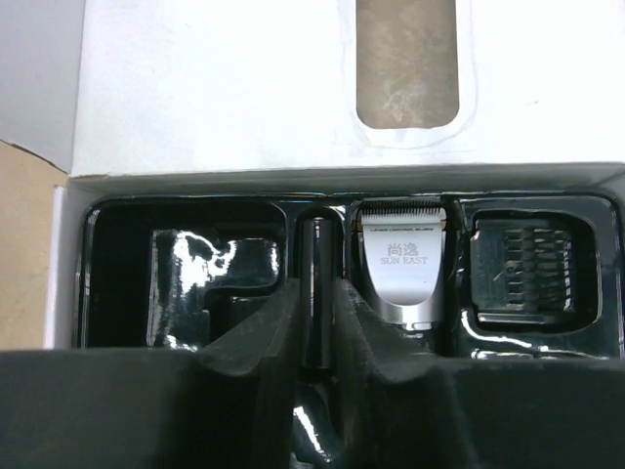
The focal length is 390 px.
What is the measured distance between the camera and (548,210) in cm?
16.6

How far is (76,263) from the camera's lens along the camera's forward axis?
19.2 centimetres

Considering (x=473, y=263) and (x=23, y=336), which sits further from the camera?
(x=23, y=336)

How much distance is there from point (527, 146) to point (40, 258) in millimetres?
295

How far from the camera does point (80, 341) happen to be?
190mm

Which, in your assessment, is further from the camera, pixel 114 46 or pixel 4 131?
pixel 114 46

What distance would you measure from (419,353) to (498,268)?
0.367 feet

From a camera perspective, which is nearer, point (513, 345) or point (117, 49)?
point (513, 345)

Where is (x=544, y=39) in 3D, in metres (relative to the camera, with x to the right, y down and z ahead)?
(0.097, -0.087, 0.163)

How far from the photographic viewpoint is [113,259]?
20.8 cm

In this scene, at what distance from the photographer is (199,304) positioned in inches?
8.88

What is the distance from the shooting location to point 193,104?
0.182 meters

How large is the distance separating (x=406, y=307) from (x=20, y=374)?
0.517 ft

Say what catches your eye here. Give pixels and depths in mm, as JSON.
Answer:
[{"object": "slim black rod", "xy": [314, 244], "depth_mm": 182}]

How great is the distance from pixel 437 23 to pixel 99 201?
0.714 feet

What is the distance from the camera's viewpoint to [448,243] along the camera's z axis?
7.16 inches

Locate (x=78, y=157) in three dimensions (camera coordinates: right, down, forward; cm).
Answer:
(-12.0, -4.1, 18.9)

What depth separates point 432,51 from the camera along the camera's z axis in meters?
0.229
